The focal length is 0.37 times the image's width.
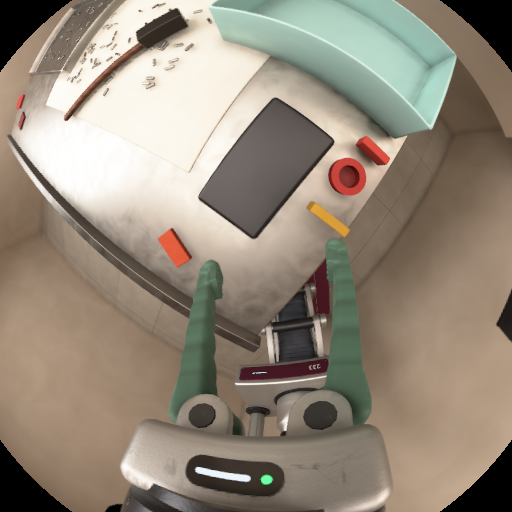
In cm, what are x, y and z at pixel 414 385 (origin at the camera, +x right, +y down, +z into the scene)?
(73.3, 59.9, 50.9)

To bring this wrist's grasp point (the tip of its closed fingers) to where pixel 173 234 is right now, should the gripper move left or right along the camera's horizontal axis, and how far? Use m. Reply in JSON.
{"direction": "left", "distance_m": 0.210}

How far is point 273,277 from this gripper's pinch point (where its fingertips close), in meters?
0.287

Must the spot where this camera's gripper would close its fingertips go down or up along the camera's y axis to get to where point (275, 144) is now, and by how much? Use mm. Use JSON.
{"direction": "up", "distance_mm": 221}

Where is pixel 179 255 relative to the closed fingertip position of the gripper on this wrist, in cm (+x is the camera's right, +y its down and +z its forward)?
(-20.1, -0.6, 26.3)

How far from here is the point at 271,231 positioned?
413mm

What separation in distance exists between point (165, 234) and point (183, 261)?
8.0 centimetres

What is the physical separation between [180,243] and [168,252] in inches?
1.66

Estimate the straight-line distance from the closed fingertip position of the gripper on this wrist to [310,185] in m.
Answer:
0.267

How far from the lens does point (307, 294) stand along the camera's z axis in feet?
2.872

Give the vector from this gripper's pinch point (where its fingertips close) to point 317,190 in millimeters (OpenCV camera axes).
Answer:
(115, -143, 198)

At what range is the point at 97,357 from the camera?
1.179 m

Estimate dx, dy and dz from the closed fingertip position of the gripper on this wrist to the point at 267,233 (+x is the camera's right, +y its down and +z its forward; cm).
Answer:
(1.0, -5.4, 24.3)

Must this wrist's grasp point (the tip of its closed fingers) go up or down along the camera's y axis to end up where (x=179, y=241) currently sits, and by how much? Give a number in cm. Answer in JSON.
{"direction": "up", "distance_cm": 3.9}

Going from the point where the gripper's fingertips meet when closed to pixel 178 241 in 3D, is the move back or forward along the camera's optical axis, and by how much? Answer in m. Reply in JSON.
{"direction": "forward", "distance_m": 0.253}

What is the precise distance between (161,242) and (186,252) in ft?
0.232

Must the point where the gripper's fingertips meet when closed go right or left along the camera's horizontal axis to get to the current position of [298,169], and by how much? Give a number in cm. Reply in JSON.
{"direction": "right", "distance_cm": 6.8}

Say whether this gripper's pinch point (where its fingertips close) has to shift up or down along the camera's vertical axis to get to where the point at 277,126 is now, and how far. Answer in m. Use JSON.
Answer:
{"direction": "up", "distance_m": 0.258}

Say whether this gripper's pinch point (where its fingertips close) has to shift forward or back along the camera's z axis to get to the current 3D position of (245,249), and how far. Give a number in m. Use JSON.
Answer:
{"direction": "forward", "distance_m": 0.262}

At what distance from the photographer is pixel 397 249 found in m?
1.132
